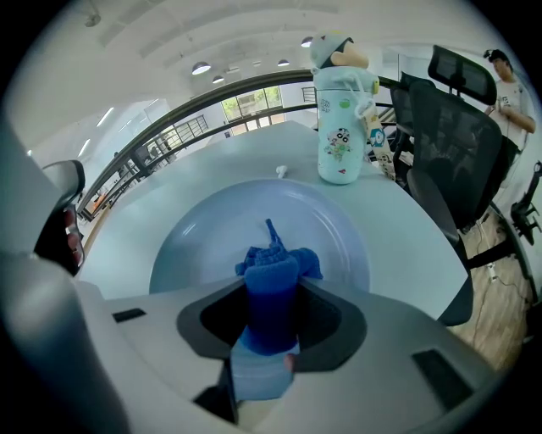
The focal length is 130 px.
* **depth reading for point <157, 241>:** 20.5cm
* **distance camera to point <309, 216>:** 16.1cm
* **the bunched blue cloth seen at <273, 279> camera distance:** 7.9cm
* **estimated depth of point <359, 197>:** 17.3cm
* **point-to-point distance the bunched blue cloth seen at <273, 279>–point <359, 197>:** 17.9cm
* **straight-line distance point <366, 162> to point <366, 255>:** 23.3cm
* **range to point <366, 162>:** 22.7cm
